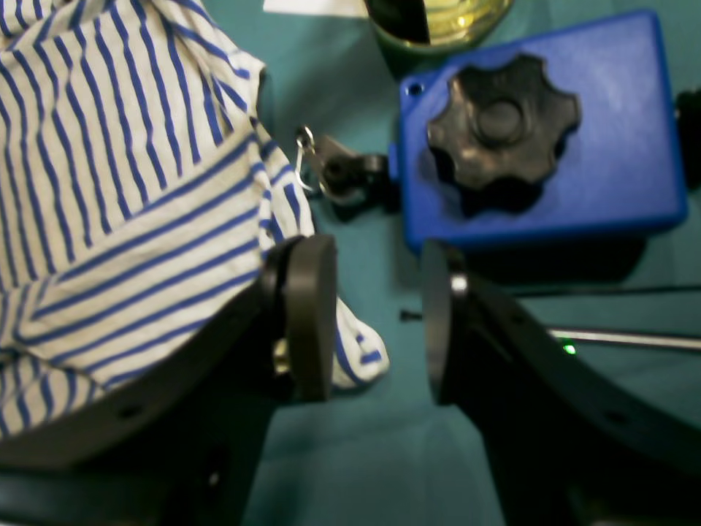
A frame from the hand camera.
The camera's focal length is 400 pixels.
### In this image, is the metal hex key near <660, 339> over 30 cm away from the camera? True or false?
false

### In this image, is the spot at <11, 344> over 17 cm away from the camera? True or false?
true

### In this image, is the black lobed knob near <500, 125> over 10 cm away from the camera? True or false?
true

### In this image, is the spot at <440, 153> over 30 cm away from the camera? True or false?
false

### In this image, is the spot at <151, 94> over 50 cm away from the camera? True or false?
false

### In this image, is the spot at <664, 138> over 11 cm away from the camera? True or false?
true

